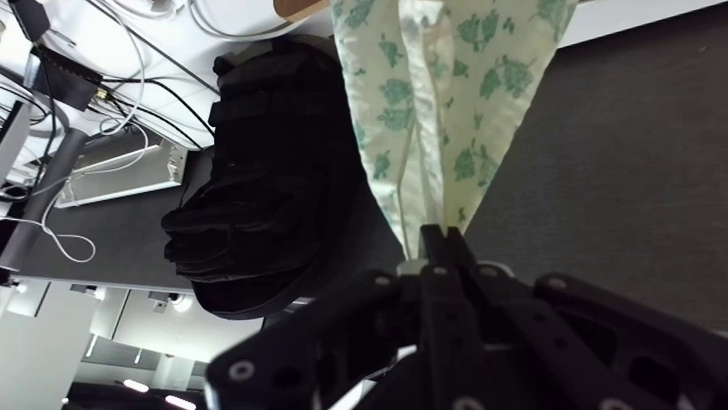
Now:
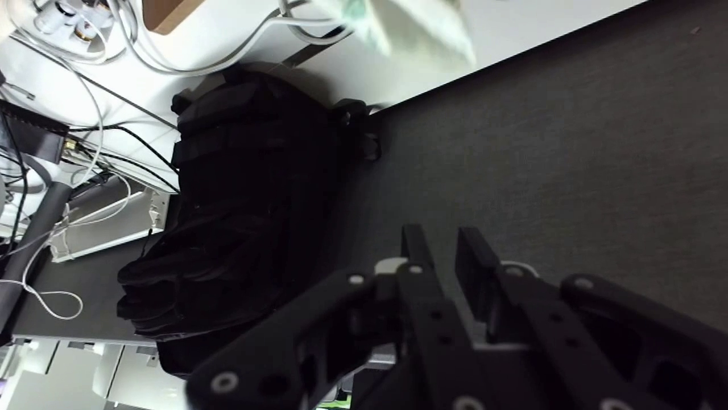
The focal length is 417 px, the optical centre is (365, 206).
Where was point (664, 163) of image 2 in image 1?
[664, 161]
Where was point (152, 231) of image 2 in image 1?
[169, 184]
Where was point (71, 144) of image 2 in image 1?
[102, 94]
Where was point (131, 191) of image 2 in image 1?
[148, 144]
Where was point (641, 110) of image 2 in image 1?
[650, 113]
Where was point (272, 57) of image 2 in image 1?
[320, 31]
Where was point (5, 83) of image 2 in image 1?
[49, 29]
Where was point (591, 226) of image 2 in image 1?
[598, 209]
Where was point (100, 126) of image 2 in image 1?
[140, 79]
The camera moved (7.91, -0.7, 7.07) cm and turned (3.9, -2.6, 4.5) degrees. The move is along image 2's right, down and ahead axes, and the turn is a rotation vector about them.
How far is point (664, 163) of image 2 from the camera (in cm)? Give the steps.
In image 1: (664, 161)
Lens distortion: small
Corrected for the turn = (664, 161) rotated by (-3.9, 2.6, -4.5) degrees = (688, 164)
Disparity in x = 688 - 664 = 24 px
Pixels from centre = 688 - 365 = 323 px
Depth = (focal length × move right - pixels from centre × move ahead) / disparity = (417 × 7.91 - 323 × 7.07) / 24 = (3298.47 - 2283.61) / 24 = 1014.86 / 24 = 42.3 cm
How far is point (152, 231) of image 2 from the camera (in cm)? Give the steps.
In image 1: (169, 184)
Lens distortion: small
Corrected for the turn = (169, 184) rotated by (-3.9, 2.6, -4.5) degrees = (192, 227)
Disparity in x = 192 - 152 = 40 px
Pixels from centre = 192 - 365 = -173 px
Depth = (focal length × move right - pixels from centre × move ahead) / disparity = (417 × 7.91 - (-173) × 7.07) / 40 = (3298.47 - (-1223.11)) / 40 = 4521.58 / 40 = 113.0 cm
